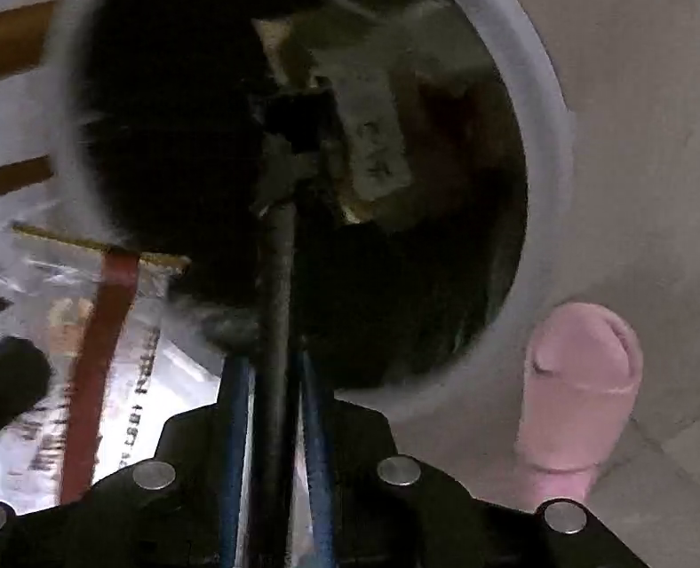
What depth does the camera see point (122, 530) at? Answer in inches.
2.5 inches, roughly.
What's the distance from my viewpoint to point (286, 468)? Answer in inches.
4.2 inches.
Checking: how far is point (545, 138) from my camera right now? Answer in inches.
Looks like 5.1 inches.
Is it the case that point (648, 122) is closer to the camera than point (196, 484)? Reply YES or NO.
NO
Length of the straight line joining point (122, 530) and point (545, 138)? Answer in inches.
It comes to 4.9 inches.
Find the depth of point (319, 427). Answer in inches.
Estimated at 3.7 inches.
